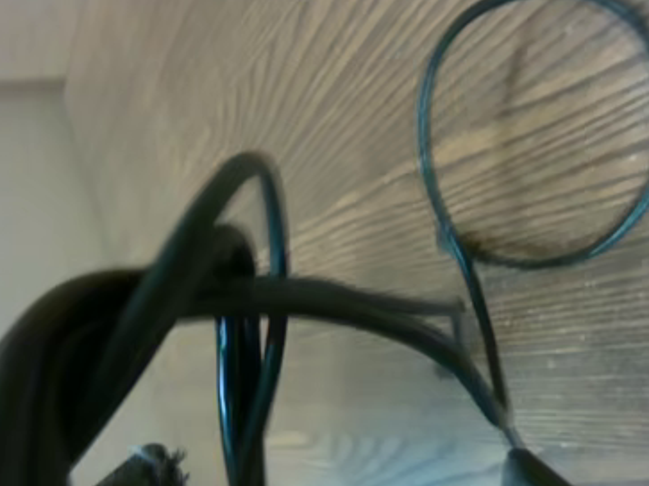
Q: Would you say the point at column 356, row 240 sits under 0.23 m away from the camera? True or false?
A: False.
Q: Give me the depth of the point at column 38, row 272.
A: 0.87 m or so.
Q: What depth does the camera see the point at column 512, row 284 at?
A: Close to 0.28 m.
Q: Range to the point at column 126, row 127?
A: The camera is 0.70 m from the point at column 126, row 127.
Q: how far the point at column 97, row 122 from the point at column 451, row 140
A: Roughly 0.64 m in a straight line.
